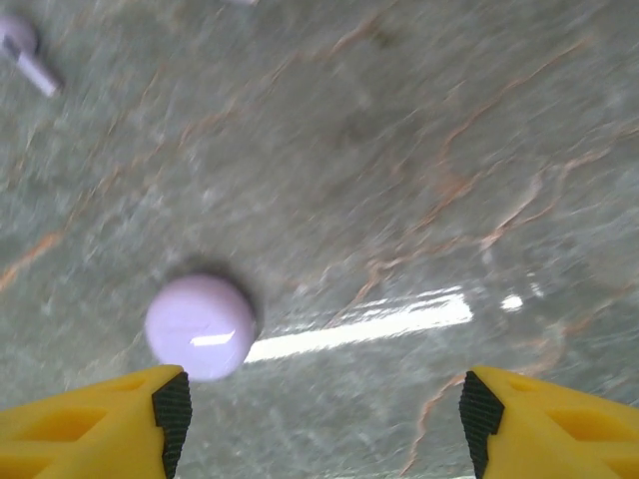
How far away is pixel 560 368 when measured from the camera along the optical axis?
0.170 m

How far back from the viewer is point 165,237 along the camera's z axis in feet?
0.594

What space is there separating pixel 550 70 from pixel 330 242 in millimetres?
107

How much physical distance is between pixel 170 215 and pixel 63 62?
79 mm

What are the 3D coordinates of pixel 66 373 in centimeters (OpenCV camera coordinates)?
(-14.0, 7.5, 21.0)

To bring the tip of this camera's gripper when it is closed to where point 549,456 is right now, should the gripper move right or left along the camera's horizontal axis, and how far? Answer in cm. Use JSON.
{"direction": "right", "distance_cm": 3.4}

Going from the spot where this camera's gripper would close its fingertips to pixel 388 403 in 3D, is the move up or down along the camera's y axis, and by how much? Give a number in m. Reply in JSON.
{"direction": "down", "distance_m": 0.045}

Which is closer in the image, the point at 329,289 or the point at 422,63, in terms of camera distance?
the point at 422,63

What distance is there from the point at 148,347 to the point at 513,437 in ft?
0.589

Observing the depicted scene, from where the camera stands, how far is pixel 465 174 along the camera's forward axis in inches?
6.13

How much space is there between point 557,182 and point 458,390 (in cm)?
10.1

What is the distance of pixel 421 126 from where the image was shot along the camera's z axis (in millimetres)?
153

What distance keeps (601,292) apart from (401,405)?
0.100 meters

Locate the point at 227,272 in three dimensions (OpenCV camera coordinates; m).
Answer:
(-0.045, 0.017, 0.181)

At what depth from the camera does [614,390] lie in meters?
0.169

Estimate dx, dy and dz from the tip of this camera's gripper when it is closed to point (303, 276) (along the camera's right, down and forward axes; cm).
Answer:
(-1.0, -1.7, 8.3)

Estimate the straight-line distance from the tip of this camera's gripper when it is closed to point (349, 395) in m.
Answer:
0.105

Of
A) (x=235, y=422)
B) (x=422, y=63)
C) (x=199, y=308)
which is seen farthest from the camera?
(x=235, y=422)

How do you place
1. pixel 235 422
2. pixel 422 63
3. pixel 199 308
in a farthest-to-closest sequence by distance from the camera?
pixel 235 422 > pixel 199 308 > pixel 422 63

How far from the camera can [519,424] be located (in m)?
0.067

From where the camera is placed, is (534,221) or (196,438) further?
(196,438)

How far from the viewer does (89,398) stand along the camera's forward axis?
0.072m

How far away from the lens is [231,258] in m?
0.179

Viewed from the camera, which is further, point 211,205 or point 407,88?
point 211,205

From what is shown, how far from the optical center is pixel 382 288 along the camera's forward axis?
173mm

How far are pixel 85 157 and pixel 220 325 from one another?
99mm

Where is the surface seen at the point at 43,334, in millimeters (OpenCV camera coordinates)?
(-149, 52, 205)
